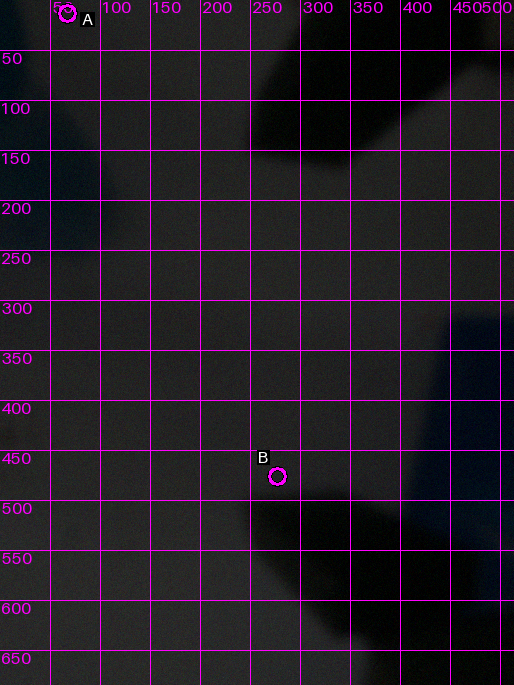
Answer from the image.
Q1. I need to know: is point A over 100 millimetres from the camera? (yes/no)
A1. Yes.

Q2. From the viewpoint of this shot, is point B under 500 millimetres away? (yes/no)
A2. Yes.

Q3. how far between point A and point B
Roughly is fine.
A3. 250 millimetres.

